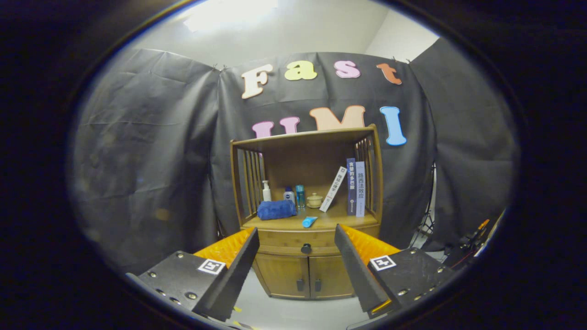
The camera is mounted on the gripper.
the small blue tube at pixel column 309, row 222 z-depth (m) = 0.521
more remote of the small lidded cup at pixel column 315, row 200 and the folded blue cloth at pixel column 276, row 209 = small lidded cup
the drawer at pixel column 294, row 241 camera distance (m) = 0.503
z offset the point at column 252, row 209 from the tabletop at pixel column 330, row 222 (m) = 0.147
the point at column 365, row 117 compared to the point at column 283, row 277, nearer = point at column 283, row 277
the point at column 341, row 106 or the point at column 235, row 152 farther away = point at column 341, row 106
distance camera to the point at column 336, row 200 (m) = 0.818
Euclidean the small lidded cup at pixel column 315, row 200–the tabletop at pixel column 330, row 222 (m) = 0.205
